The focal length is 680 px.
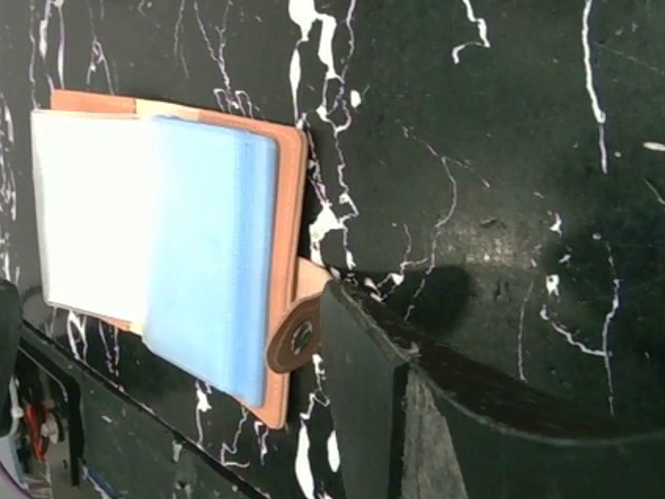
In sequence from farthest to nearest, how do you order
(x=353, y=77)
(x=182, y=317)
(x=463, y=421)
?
(x=182, y=317)
(x=353, y=77)
(x=463, y=421)

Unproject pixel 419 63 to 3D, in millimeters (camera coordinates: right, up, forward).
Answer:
(21, 47, 178)

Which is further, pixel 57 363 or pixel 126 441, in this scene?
pixel 57 363

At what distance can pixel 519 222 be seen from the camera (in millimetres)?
165

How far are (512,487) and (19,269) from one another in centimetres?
44.3

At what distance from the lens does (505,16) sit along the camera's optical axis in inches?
6.28

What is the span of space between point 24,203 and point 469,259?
0.34 meters

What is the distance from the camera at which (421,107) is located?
179mm

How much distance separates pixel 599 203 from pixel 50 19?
307 mm

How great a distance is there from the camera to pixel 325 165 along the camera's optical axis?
0.685 ft

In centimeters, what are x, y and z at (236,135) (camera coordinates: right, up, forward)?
(-3.2, 3.8, 22.3)

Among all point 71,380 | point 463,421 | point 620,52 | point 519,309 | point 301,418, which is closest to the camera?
point 463,421

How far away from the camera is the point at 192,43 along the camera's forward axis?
25.0 centimetres

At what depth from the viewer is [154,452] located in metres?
0.33

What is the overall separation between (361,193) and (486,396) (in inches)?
4.61

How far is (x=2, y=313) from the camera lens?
129 mm

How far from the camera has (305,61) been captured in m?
0.21

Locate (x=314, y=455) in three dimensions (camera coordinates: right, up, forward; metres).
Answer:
(-0.007, -0.069, 0.233)

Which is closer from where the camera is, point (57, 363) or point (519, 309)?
point (519, 309)

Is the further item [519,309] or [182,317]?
[182,317]

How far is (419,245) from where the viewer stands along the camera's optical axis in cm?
18.7

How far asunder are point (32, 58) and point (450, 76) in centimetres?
29.8

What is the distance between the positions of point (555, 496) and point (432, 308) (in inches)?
5.04
